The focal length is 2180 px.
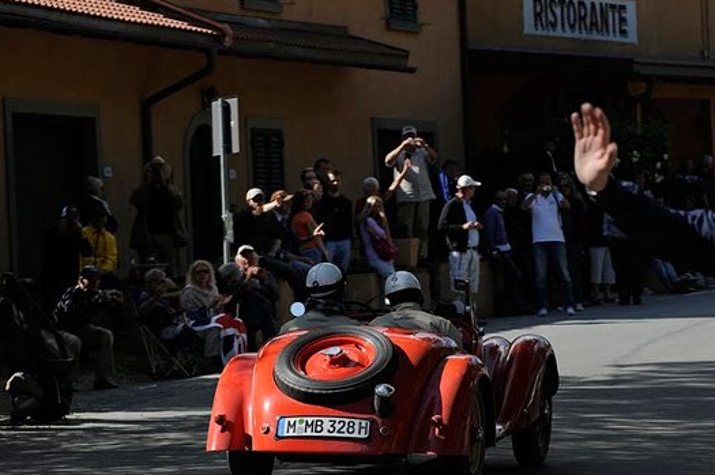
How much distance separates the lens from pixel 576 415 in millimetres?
15641

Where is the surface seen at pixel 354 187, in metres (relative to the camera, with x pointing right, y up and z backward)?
(-0.04, 0.73, -31.50)

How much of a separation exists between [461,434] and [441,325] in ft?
3.36

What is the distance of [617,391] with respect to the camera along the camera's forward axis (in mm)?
17393

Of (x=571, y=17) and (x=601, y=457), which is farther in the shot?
(x=571, y=17)

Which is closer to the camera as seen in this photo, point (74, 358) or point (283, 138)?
point (74, 358)

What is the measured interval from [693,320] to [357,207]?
175 inches

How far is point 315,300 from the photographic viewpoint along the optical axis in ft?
42.0

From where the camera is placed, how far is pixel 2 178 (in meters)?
25.1

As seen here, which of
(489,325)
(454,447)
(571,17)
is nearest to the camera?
(454,447)

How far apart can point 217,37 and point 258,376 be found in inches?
604

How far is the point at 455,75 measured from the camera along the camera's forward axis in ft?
113

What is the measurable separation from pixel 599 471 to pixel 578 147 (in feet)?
24.1

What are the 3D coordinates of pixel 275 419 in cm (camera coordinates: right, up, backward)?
(-43, -96, -1150)

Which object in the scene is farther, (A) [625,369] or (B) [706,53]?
(B) [706,53]

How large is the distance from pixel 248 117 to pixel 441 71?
5572 millimetres

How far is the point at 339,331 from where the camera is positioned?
1189 cm

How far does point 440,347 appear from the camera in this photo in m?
11.8

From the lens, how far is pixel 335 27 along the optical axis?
31197 millimetres

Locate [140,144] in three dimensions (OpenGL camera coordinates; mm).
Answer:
(-2705, 1157, -27379)

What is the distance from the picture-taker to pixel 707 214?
5512 millimetres

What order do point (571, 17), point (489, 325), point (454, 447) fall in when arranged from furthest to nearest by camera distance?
point (571, 17) > point (489, 325) > point (454, 447)

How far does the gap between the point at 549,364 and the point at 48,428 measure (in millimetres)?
4710
